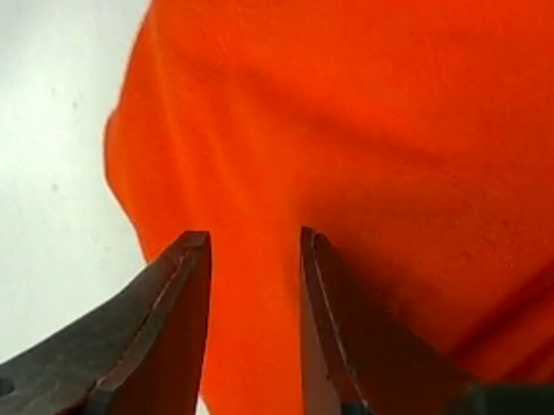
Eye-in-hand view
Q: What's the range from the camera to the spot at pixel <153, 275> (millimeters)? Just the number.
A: 118
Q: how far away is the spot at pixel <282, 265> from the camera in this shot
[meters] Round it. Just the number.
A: 0.17
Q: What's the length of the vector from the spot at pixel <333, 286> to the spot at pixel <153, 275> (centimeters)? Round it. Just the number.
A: 3
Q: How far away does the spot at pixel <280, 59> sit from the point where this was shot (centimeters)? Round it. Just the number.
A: 17
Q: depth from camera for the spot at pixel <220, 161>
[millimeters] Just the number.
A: 195
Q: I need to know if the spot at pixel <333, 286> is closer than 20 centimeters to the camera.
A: yes
